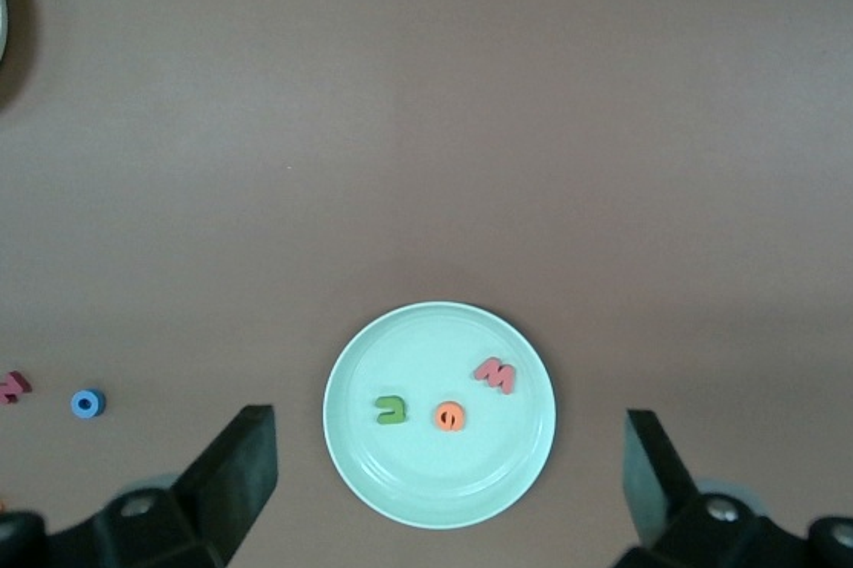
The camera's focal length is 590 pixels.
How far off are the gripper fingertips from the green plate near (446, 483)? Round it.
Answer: 40 centimeters, roughly.
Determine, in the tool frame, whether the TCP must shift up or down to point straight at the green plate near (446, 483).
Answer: Move down.
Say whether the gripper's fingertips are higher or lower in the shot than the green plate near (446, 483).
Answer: The gripper's fingertips are higher in the shot.
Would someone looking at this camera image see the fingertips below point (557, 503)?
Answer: No.
